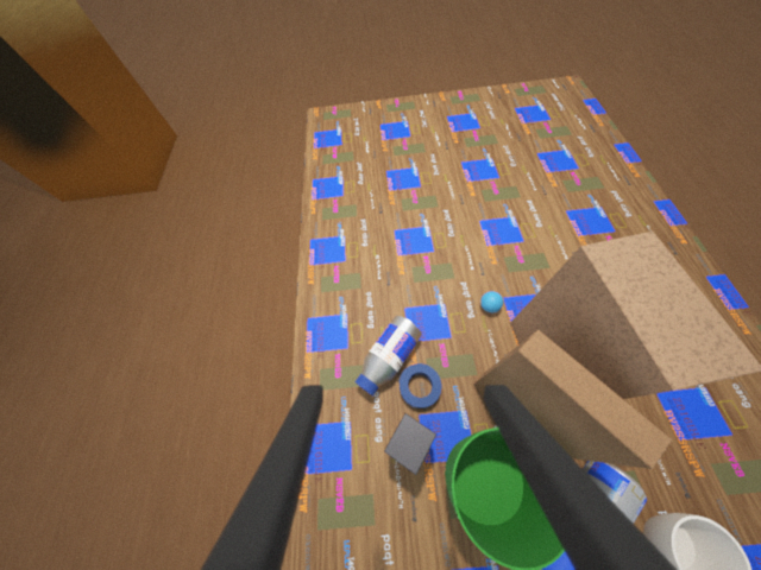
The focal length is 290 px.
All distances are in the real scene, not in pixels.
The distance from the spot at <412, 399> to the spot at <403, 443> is 90 millimeters.
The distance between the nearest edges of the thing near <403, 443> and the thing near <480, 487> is 24 millimeters.
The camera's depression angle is 62°.
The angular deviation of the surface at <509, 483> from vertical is 90°.
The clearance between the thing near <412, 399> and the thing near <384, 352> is 6 millimeters.
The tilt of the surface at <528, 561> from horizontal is 88°.
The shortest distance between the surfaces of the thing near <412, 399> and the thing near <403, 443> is 17 millimeters.
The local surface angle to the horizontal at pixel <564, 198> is 0°.
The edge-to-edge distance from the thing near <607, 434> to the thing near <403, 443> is 88 millimeters.
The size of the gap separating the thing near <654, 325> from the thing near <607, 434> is 18 millimeters.
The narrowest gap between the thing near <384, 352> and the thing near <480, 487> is 106 millimeters.
